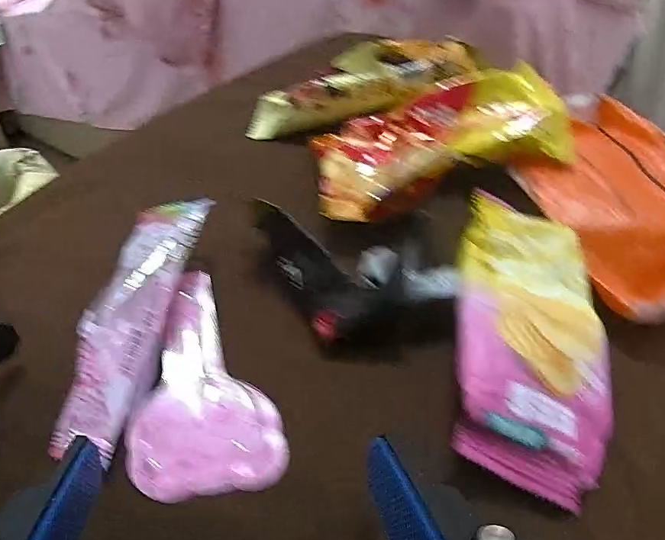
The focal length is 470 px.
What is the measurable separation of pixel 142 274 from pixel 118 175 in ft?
0.352

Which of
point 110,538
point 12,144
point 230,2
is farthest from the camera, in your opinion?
point 12,144

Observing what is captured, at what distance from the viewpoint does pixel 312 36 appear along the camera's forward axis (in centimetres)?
52.0

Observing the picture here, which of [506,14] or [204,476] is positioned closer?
[204,476]

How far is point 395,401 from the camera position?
16.0 cm

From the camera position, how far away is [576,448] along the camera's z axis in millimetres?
136

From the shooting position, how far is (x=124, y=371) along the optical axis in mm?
146

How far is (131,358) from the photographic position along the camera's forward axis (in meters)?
0.149

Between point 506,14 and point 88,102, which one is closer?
point 506,14

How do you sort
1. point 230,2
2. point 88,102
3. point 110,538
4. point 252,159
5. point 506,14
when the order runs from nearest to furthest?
point 110,538, point 252,159, point 506,14, point 230,2, point 88,102

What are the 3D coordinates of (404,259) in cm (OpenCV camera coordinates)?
(2.8, -0.4, 18.1)

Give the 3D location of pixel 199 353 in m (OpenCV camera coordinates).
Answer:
(-0.048, 0.030, 0.165)

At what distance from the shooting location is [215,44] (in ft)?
2.031

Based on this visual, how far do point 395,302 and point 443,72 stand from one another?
0.171 meters

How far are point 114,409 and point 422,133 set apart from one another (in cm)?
19.8

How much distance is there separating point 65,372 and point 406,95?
0.771 ft

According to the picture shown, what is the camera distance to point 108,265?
196 mm

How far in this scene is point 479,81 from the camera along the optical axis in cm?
26.4

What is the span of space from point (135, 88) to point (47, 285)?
0.778 metres

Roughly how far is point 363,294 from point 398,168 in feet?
0.223

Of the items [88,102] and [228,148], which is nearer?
[228,148]

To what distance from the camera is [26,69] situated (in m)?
1.162

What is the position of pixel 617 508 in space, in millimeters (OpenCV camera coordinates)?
(111, 80, 135)
